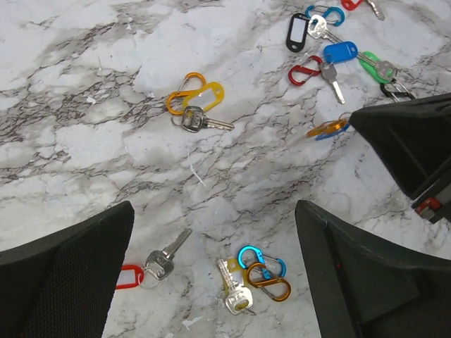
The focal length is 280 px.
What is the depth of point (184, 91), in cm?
27.5
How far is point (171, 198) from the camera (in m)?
0.259
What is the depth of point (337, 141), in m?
0.309
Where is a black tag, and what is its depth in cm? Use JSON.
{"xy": [297, 36], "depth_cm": 31.6}
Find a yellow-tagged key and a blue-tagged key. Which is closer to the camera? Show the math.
Yellow-tagged key: pixel (208, 96), depth ≈ 27.7 cm
Blue-tagged key: pixel (337, 53), depth ≈ 32.0 cm
Comparison: 27.7 < 32.0
Closer to the camera: yellow-tagged key
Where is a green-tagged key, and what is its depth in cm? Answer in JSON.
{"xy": [368, 67], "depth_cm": 33.2}
